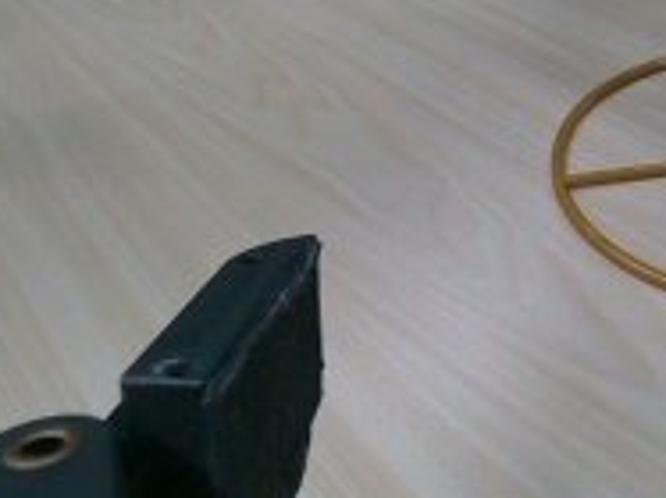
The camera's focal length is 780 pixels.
Please tell me the depth of point 439,385 as seen from the camera. (Unit: cm) Answer: 24.2
Of point 493,87 and point 311,314, which has the smaller depth? Answer: point 311,314
In this photo, does point 201,481 lie less than 9.1 cm from the point the shot was taken from? Answer: yes
How far away does point 582,265 sit from the point where this was shot in cm? Answer: 26.3
